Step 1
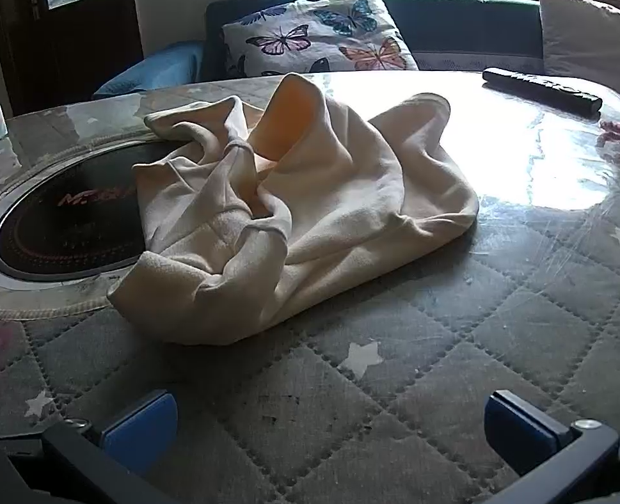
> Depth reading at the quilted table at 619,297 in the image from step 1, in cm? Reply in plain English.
Measured from the camera, the quilted table at 619,297 in the image from step 1 is 22.1 centimeters away.
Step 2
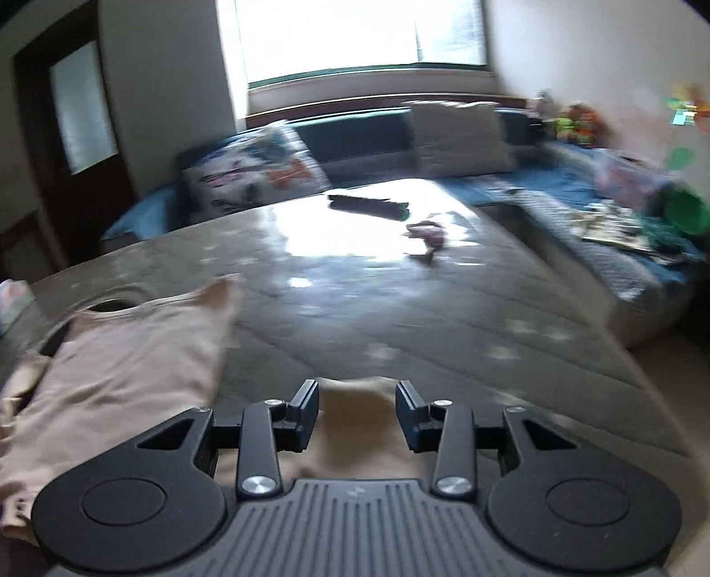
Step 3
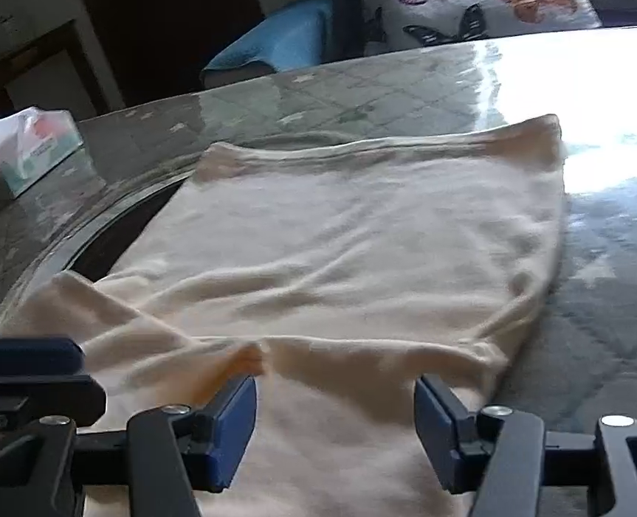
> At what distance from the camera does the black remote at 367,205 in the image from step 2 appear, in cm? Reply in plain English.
Looking through the camera, the black remote at 367,205 in the image from step 2 is about 53.0 centimeters away.
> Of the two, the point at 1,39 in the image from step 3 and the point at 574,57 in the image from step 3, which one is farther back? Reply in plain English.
Comparing the point at 1,39 in the image from step 3 with the point at 574,57 in the image from step 3, the object at greater depth is the point at 1,39 in the image from step 3.
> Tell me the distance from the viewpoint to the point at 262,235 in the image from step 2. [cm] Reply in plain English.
The point at 262,235 in the image from step 2 lies at roughly 49.7 centimeters from the camera.
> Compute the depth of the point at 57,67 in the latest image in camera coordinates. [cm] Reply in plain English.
The estimated depth of the point at 57,67 in the latest image from the camera is 237.8 centimeters.
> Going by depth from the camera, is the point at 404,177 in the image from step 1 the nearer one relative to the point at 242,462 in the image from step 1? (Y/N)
N
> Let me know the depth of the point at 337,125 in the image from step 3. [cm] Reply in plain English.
The depth of the point at 337,125 in the image from step 3 is 44.9 centimeters.
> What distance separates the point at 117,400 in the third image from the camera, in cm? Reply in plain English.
The distance between the camera and the point at 117,400 in the third image comes out to 22.4 centimeters.
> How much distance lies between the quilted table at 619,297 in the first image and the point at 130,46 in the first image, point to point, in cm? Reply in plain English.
The quilted table at 619,297 in the first image and the point at 130,46 in the first image sit about 232.4 centimeters from each other.
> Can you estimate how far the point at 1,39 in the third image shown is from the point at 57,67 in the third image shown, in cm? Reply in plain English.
The point at 57,67 in the third image shown and the point at 1,39 in the third image shown sit about 44.5 centimeters from each other.
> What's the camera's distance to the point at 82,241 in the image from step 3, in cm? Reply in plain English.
The distance from the camera to the point at 82,241 in the image from step 3 is 42.4 centimeters.
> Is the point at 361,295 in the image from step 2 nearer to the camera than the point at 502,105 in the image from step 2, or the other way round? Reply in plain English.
Of the point at 502,105 in the image from step 2 and the point at 361,295 in the image from step 2, the one in front from the camera's view is the point at 361,295 in the image from step 2.
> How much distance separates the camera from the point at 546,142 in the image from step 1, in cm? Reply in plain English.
The distance between the camera and the point at 546,142 in the image from step 1 comes out to 40.1 centimeters.
